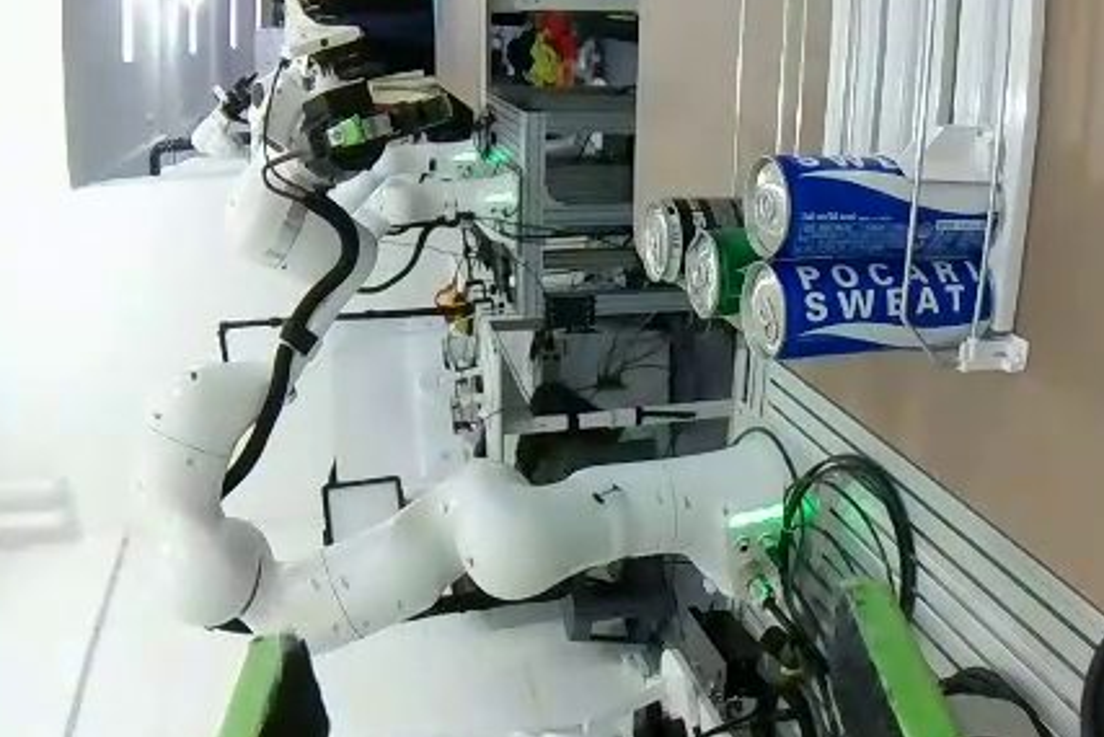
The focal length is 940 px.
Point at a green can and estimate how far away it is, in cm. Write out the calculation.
Location: (722, 254)
Edges: (721, 231), (721, 316)
Apparent size = 316 - 231 = 85 px
Physical size ≈ 4.9 cm
Distance = focal length * physical size / apparent size = 940 * 4.9 / 85 = 54.2 cm
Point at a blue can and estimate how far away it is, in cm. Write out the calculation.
Location: (807, 311)
Edges: (866, 262), (868, 350)
Apparent size = sqrt((868 - 866)^2 + (350 - 262)^2) = 88 px
Physical size ≈ 4.6 cm
Distance = focal length * physical size / apparent size = 940 * 4.6 / 88 = 49.1 cm
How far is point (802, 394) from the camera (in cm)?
106.6
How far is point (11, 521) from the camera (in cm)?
383.7
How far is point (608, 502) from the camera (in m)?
1.013
